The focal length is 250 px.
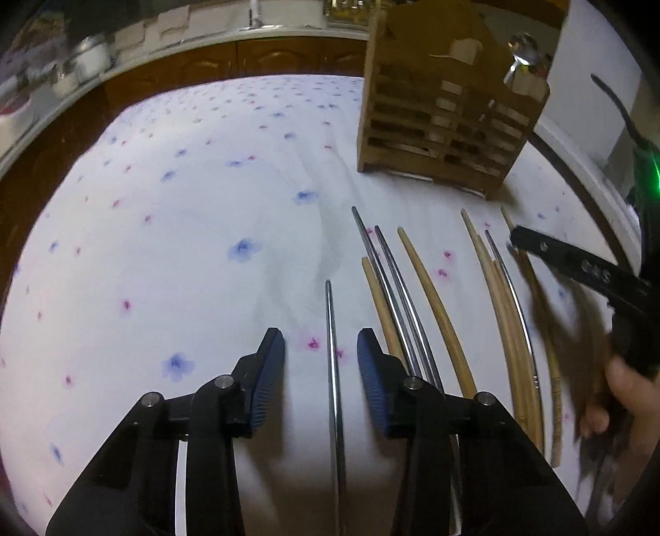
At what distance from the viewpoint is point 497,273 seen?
152mm

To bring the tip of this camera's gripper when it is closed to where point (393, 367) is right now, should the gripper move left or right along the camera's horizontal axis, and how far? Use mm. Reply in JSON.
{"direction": "right", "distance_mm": 29}

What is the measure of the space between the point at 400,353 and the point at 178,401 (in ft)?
0.34

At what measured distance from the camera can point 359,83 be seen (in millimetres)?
346

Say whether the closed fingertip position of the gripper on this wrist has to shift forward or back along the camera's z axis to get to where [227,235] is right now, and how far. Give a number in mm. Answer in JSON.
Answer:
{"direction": "forward", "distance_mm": 24}

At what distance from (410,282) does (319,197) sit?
0.09 meters

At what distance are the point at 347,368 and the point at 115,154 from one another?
335 mm

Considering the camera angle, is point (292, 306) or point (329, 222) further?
point (329, 222)

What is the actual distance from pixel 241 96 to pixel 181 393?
1.190 ft

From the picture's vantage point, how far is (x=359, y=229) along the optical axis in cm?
16.3

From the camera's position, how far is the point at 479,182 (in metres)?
0.19

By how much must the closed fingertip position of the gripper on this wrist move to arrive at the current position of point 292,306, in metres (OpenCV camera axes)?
(-0.013, -0.016, 0.002)

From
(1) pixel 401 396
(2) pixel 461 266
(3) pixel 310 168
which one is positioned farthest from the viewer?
(3) pixel 310 168

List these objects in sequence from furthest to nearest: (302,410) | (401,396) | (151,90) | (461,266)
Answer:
(151,90), (461,266), (302,410), (401,396)

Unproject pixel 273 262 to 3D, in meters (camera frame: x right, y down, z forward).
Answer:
(-0.026, -0.005, 0.146)

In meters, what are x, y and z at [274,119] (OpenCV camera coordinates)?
(-0.048, -0.168, 0.244)

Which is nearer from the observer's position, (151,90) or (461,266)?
(461,266)

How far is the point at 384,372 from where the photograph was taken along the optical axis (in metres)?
0.09

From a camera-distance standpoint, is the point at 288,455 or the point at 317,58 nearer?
the point at 288,455

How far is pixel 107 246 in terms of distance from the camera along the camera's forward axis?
0.470 feet

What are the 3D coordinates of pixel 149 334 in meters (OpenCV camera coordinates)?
(-0.093, 0.035, 0.116)

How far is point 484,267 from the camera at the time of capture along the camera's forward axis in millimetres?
154

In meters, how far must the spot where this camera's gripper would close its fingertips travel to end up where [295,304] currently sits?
0.02

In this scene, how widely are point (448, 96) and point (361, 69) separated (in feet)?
3.57

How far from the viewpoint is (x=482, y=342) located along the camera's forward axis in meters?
0.13

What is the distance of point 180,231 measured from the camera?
0.506ft

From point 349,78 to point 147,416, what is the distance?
510 millimetres
